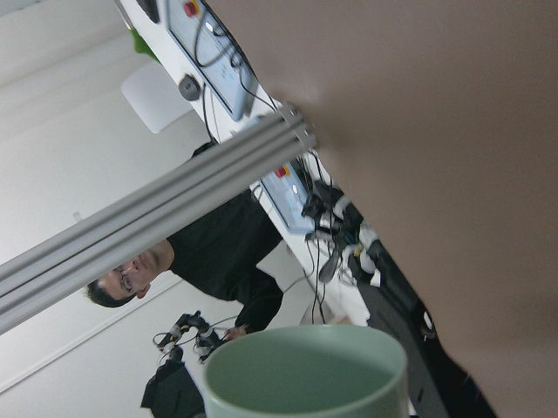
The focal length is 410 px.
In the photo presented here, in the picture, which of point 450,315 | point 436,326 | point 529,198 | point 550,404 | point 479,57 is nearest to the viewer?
point 479,57

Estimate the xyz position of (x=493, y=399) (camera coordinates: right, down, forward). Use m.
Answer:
(0.284, 0.251, 0.538)

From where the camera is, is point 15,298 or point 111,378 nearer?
point 15,298

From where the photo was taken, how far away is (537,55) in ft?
0.863

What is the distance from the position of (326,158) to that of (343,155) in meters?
0.044

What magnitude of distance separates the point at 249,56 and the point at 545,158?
0.413 meters

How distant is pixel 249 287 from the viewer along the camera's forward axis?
1.586 meters

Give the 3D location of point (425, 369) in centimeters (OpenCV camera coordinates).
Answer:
(21.3, 23.1, 59.0)

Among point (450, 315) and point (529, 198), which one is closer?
point (529, 198)

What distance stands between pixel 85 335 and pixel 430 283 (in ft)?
7.355

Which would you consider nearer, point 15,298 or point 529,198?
point 529,198

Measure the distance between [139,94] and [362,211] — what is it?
1.668 m

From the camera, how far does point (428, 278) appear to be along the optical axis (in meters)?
0.520

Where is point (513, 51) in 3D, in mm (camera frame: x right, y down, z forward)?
(159, -109, 275)

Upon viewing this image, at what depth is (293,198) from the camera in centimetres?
96.1

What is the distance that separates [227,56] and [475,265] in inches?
23.84

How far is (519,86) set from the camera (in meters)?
0.285

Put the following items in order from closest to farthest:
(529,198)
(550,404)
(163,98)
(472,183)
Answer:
(529,198), (472,183), (550,404), (163,98)

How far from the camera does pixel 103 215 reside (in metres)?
0.480

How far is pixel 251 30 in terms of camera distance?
540 mm

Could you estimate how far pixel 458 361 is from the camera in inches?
21.87

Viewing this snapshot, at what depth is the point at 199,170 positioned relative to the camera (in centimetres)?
50.4

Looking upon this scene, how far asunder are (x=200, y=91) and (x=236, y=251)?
0.666 meters
